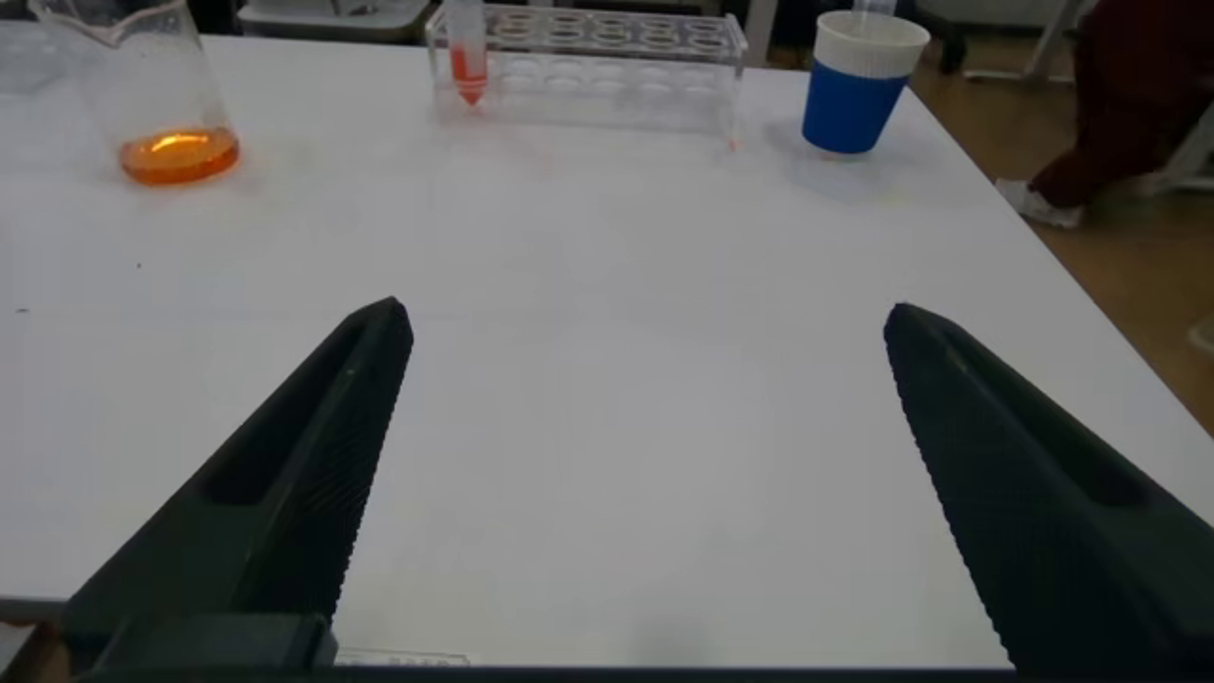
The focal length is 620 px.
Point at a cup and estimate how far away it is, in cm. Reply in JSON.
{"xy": [869, 44], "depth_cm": 41.9}
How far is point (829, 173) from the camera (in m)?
0.471
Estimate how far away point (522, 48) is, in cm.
48.9
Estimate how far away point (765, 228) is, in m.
0.413
